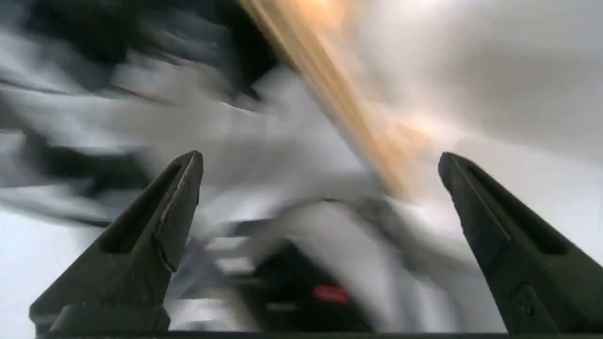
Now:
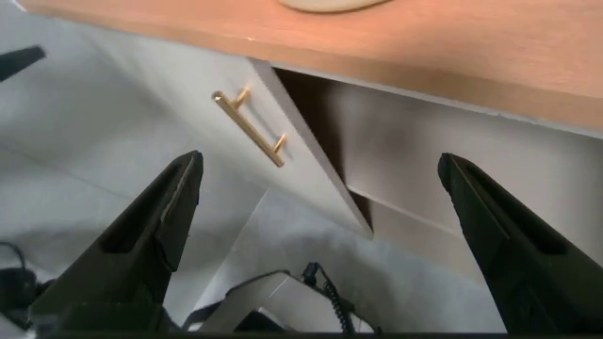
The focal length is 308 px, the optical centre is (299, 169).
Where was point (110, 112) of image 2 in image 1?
out of view
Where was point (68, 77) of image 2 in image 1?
out of view
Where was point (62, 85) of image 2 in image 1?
out of view
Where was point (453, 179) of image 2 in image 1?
on the gripper
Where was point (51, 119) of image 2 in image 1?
out of view
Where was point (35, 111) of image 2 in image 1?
out of view
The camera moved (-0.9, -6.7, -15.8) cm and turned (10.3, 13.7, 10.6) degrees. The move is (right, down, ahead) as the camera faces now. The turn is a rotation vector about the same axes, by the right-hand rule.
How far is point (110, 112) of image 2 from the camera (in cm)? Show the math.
Match in image 1: out of view, so can't triangulate
Depth: about 64.0 cm
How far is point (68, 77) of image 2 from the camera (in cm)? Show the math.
Match in image 1: out of view, so can't triangulate
Depth: about 56.8 cm
